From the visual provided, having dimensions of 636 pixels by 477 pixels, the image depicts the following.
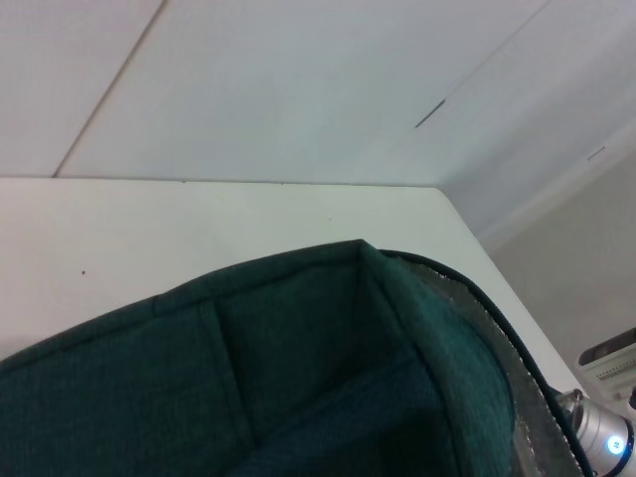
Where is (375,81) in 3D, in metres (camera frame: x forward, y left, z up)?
(0.528, -0.055, 0.139)

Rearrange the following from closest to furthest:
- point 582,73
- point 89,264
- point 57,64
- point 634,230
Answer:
point 57,64 → point 89,264 → point 582,73 → point 634,230

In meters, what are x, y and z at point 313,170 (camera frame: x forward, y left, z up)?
(0.631, -0.002, 0.074)

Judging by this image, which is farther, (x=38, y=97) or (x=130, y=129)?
(x=130, y=129)

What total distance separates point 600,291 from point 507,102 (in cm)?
93.2

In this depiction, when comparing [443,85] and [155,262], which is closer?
[155,262]

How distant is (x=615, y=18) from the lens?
0.660 meters

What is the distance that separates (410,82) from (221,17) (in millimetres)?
242

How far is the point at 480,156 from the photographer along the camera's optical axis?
86.7 cm

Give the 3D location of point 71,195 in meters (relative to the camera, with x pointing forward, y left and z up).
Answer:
(0.427, 0.169, 0.032)

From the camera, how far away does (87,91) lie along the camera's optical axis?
0.369m

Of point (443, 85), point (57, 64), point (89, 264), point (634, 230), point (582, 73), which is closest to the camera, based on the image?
point (57, 64)

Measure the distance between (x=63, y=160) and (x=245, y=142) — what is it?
0.154 meters

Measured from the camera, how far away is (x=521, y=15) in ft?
1.803

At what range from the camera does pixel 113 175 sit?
1.510 feet

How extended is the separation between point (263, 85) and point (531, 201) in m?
0.987

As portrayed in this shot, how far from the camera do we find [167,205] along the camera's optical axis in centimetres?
48.8

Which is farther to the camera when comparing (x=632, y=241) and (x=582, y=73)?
(x=632, y=241)

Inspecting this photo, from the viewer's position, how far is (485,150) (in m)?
0.849

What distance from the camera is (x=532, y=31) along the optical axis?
23.25 inches

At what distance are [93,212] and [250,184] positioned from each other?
18.4 centimetres

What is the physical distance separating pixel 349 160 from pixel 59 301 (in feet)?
1.200

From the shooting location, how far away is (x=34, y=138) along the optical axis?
1.248ft
